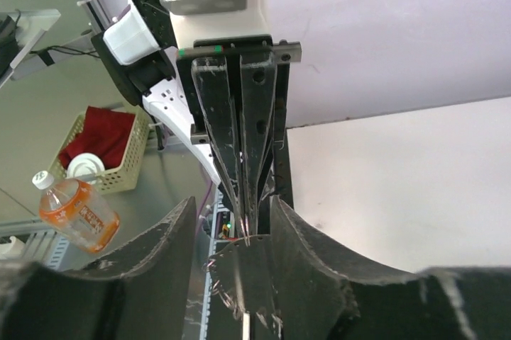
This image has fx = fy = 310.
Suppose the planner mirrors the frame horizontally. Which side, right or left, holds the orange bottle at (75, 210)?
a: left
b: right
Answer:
b
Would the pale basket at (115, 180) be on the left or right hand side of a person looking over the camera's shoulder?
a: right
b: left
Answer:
b
